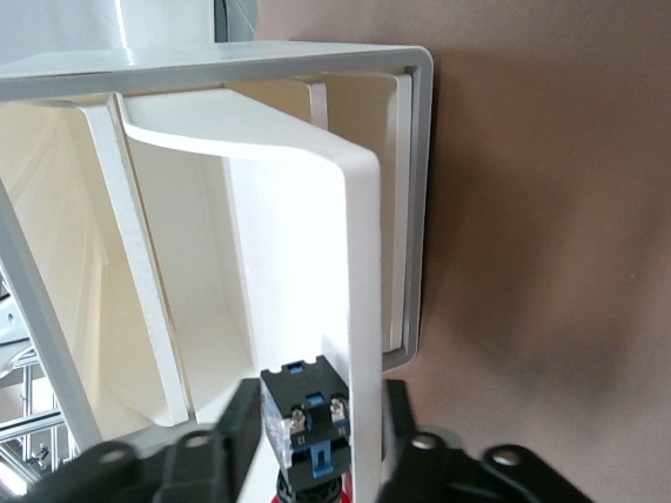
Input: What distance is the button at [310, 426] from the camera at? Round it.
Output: 16 cm
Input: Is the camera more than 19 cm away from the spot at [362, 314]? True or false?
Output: False
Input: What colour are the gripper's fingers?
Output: The gripper's fingers are black.
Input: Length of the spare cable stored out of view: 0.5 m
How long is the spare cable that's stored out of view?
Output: It is 0.5 m long.
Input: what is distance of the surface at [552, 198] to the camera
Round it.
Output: 26 cm
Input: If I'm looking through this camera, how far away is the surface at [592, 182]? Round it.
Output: 23 cm
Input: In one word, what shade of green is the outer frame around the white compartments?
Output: Grey
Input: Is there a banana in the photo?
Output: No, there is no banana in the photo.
